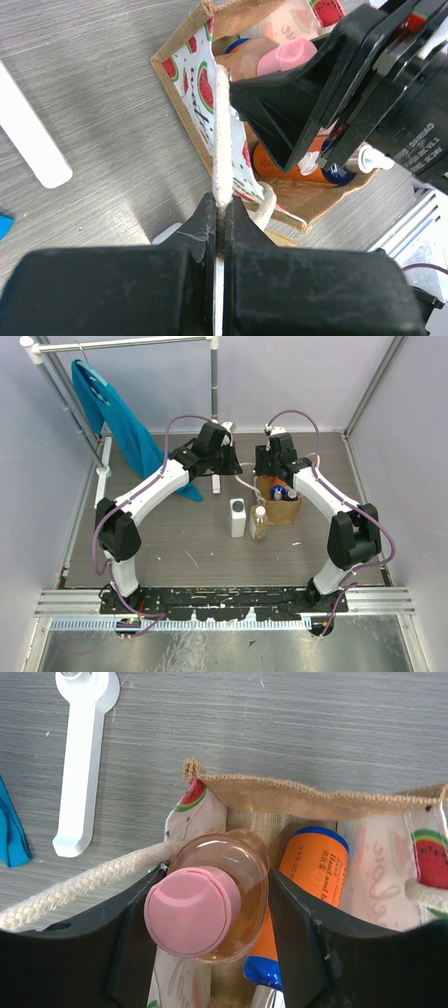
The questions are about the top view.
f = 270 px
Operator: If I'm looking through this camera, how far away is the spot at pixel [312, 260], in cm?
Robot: 3.4 cm.
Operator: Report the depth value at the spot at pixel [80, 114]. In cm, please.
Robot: 29.6 cm.
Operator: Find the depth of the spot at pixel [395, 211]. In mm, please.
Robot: 566 mm.
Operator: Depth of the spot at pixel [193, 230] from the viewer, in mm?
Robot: 94 mm.
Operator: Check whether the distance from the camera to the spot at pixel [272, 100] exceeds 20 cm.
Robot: No.
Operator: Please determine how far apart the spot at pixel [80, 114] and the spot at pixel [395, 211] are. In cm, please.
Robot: 59.8 cm.
